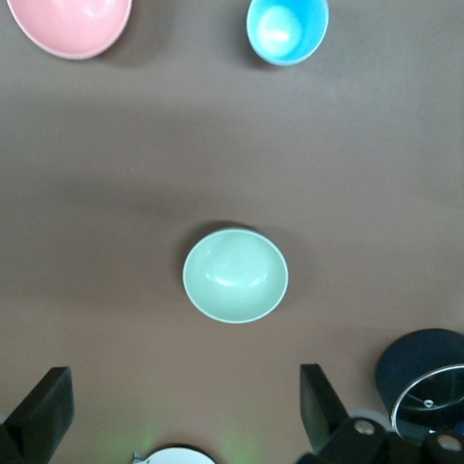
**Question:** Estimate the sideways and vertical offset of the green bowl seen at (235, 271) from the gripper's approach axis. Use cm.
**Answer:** Shift 4.7 centimetres right and 4.5 centimetres down.

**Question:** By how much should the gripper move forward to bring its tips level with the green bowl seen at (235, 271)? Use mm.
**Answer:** Estimated 378 millimetres.

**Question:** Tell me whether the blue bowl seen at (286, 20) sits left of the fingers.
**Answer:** nope

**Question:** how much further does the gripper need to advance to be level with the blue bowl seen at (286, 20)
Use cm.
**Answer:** Close to 28.9 centimetres.

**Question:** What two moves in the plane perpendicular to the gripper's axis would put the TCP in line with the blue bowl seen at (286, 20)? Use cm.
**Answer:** You'd move 9.5 centimetres right and 25.7 centimetres up.

